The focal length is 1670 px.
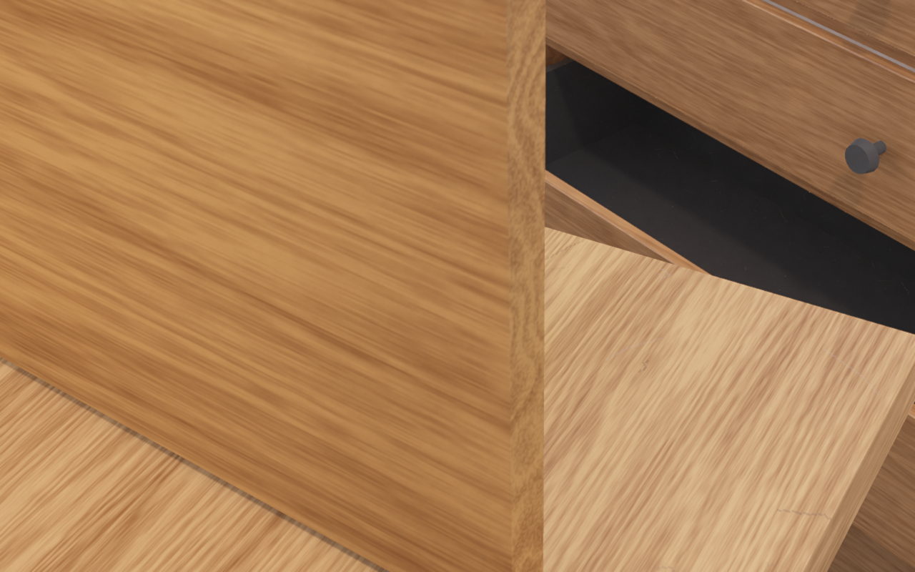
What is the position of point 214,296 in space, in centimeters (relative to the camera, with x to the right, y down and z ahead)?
(-6.5, 0.3, 44.4)

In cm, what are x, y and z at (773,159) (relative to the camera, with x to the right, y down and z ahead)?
(26.2, -10.5, 138.0)

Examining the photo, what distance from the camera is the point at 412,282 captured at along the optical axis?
0.39 metres

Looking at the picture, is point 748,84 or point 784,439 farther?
point 748,84

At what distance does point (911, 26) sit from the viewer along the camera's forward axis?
1.20m

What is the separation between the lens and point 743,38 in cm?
135.0

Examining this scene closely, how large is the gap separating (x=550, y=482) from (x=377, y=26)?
18.3 centimetres

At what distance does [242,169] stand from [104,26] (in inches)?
1.98

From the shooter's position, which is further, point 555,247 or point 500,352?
point 555,247

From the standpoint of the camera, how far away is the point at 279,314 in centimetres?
42.9

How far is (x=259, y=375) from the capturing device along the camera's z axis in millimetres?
450

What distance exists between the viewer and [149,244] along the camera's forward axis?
17.74 inches

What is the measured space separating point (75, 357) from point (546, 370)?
14.7cm

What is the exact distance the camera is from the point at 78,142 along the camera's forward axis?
447mm

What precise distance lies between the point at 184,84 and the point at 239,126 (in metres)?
0.02

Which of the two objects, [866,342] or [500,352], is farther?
[866,342]

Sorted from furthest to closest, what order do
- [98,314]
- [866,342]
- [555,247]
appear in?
[555,247] → [866,342] → [98,314]

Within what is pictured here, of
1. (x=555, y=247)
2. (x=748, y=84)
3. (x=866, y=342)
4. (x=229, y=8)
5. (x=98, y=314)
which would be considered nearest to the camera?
(x=229, y=8)

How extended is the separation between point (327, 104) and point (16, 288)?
0.576ft

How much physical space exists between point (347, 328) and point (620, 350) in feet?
0.49

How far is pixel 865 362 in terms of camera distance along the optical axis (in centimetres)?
53.0

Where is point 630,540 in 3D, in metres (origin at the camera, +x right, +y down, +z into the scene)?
(0.049, 0.072, 0.470)

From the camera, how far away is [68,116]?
0.44m
